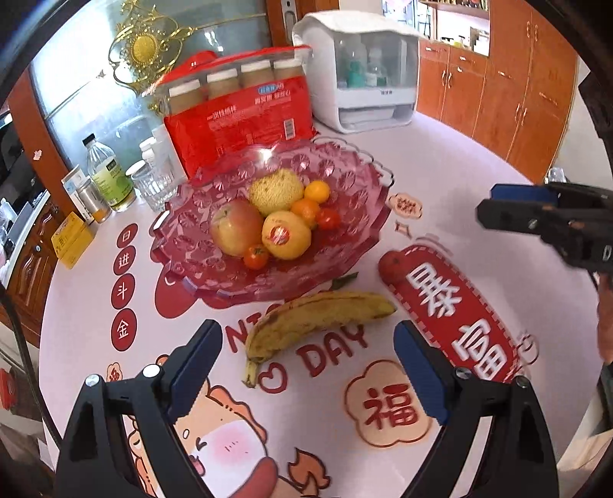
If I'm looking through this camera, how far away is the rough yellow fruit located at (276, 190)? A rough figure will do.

Roughly 28 centimetres.

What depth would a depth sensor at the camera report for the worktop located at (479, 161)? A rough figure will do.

Roughly 40 centimetres.

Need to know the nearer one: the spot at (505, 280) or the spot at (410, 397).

The spot at (410, 397).

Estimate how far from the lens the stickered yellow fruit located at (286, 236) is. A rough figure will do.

Roughly 24 centimetres.

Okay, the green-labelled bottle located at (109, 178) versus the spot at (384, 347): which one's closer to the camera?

The spot at (384, 347).

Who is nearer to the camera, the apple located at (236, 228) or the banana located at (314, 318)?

The banana.

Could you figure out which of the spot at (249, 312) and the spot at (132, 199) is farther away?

The spot at (132, 199).

